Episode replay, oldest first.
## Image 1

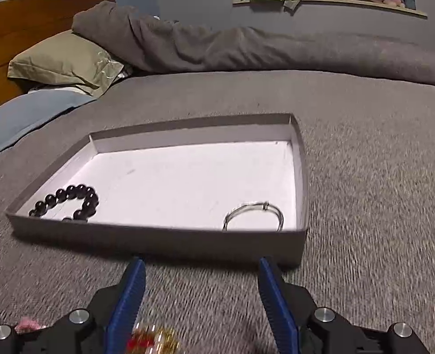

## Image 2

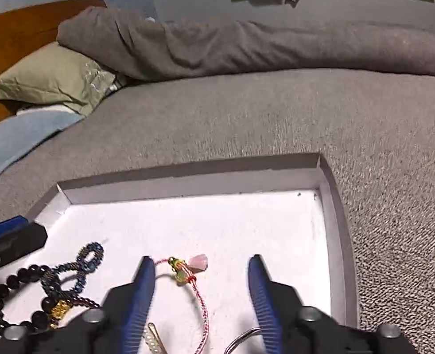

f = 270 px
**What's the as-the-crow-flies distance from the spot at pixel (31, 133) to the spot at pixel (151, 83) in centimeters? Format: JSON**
{"estimate_cm": 43.2}

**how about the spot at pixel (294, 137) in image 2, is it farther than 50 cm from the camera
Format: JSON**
{"estimate": false}

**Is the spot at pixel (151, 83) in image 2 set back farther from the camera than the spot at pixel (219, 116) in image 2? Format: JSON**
{"estimate": true}

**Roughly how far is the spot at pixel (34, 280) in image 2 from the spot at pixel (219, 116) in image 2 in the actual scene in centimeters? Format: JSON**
{"estimate_cm": 37.2}

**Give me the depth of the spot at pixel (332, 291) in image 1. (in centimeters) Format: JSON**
{"estimate_cm": 14.8}

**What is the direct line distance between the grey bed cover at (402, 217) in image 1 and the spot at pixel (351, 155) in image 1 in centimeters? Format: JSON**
{"estimate_cm": 12.0}

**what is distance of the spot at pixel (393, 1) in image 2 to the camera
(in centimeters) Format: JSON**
{"estimate_cm": 144.6}

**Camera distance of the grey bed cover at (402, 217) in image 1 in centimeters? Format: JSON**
{"estimate_cm": 18.9}

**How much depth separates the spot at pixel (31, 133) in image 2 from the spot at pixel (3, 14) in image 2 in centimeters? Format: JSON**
{"estimate_cm": 16.3}

